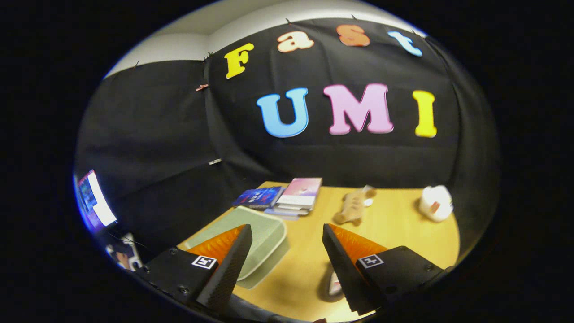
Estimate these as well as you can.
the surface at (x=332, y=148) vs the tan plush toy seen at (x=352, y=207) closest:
the tan plush toy seen at (x=352, y=207)
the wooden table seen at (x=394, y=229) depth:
417 mm
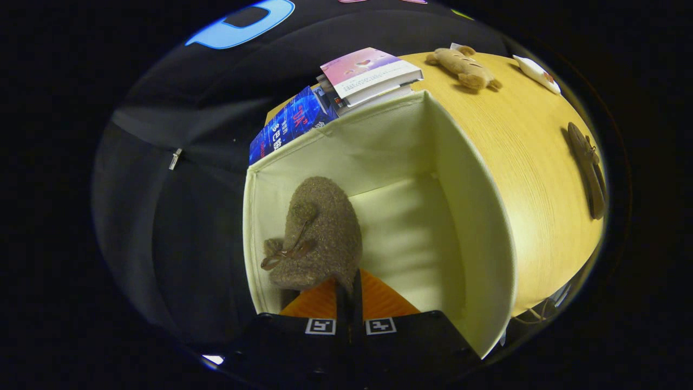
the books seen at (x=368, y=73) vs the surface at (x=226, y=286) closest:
the books seen at (x=368, y=73)
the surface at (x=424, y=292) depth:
205 mm
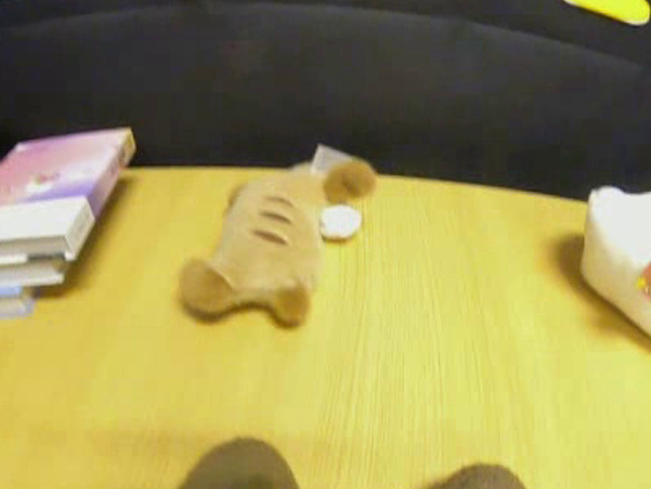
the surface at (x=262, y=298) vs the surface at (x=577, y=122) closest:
the surface at (x=262, y=298)
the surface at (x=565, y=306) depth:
483 mm
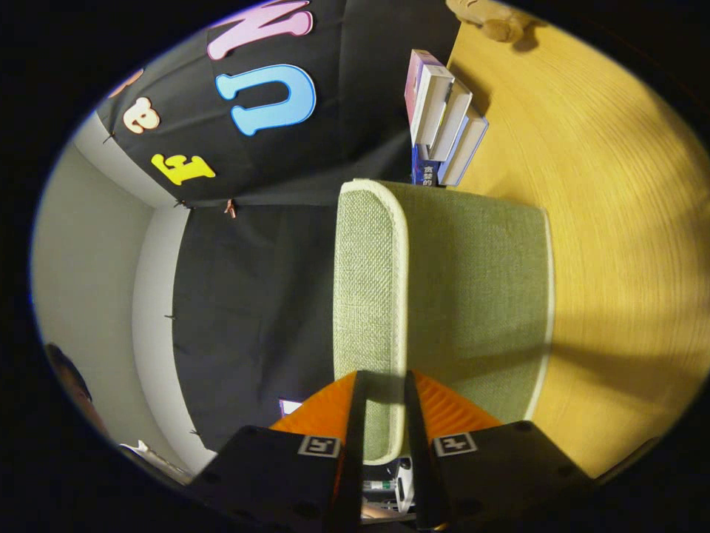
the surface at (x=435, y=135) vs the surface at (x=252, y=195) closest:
the surface at (x=435, y=135)
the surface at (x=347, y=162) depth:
925 mm
